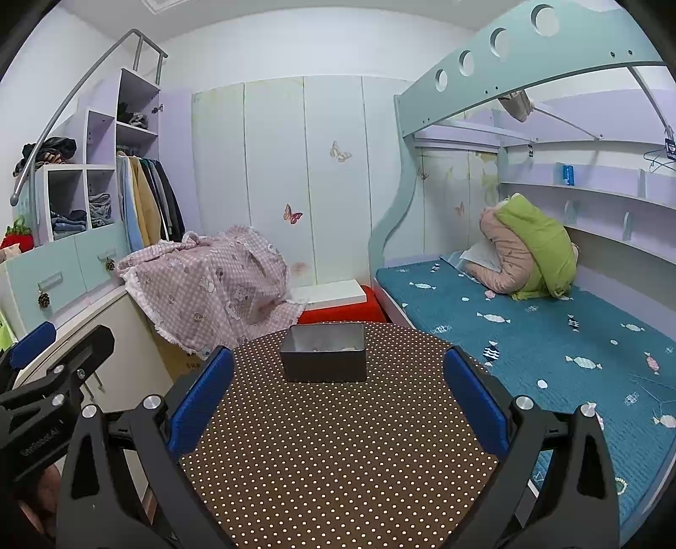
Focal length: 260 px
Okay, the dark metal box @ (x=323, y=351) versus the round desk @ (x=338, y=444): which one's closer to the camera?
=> The round desk, by the look of it.
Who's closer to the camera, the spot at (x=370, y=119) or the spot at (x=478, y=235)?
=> That's the spot at (x=370, y=119).
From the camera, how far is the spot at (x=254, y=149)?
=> About 1.469 m from the camera.
